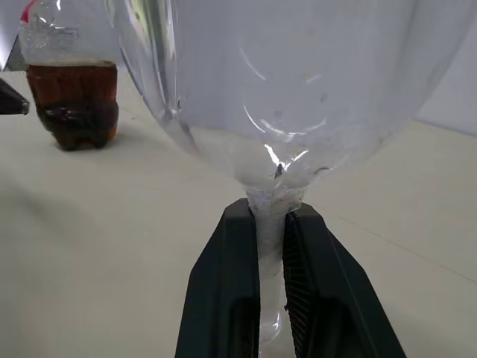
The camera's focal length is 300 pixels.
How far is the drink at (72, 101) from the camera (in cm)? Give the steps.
Actual span ≈ 8.4 cm
Endpoints: (71, 65), (75, 149)
Apparent span = sqrt((75 - 71)^2 + (149 - 65)^2) = 84 px
Distance from the camera = focal length * actual span / apparent span = 300 * 8.4 / 84 = 30.0 cm
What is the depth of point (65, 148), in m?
0.311
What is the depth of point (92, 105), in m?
0.304
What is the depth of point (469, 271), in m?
0.192
